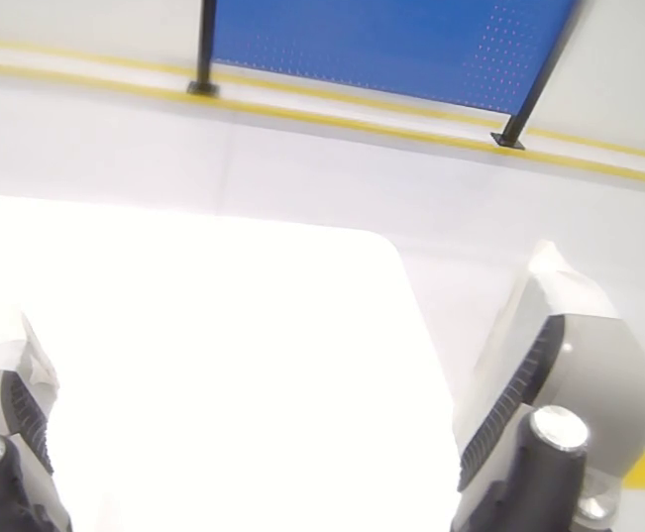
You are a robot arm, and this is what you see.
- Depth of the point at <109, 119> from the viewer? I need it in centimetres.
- 180.1 centimetres
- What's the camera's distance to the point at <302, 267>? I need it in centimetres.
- 43.0 centimetres
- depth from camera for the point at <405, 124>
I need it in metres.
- 2.252 metres
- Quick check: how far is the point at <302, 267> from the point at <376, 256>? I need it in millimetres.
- 79 millimetres
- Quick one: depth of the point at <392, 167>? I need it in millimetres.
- 1974 millimetres
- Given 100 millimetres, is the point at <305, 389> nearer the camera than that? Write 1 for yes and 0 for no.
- 0
